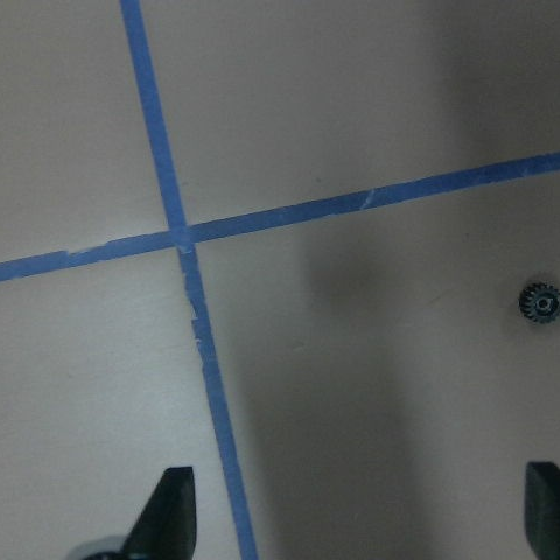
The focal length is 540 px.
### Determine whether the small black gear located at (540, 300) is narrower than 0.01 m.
No

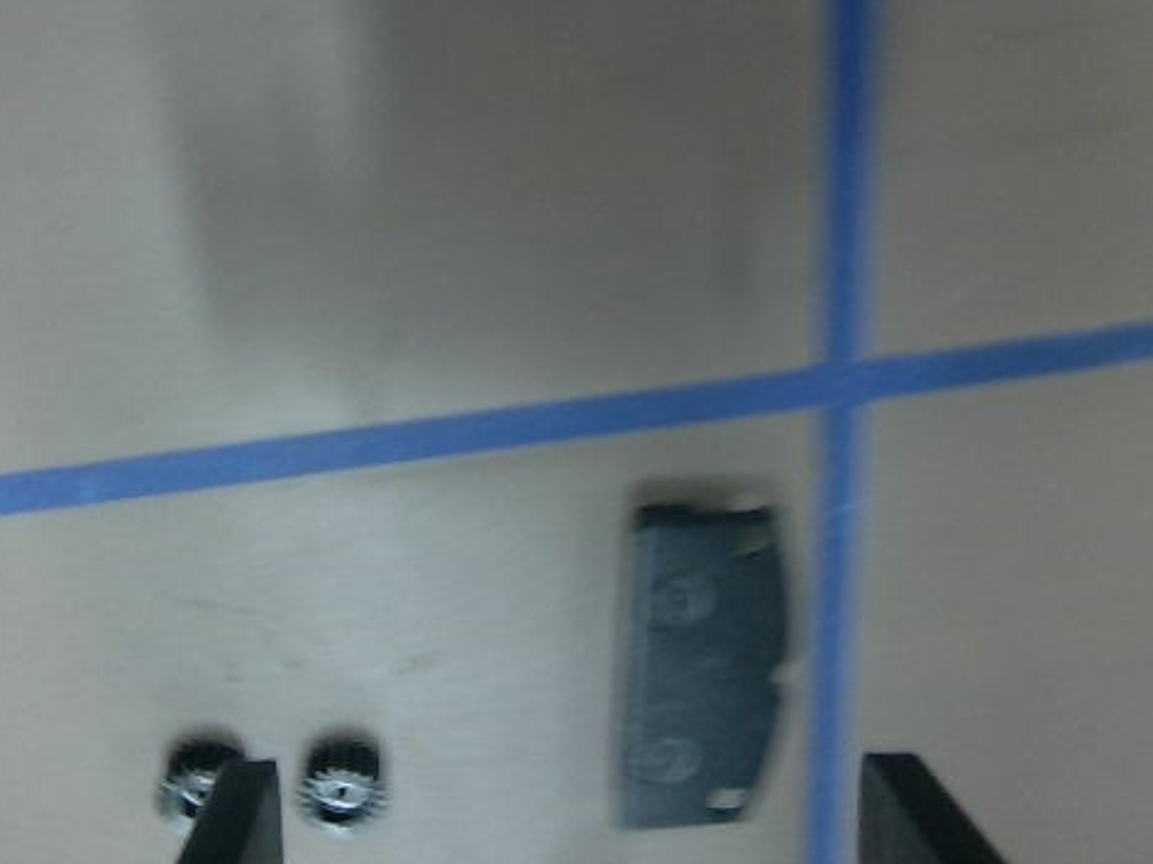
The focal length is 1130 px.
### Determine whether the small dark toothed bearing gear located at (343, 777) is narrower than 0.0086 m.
No

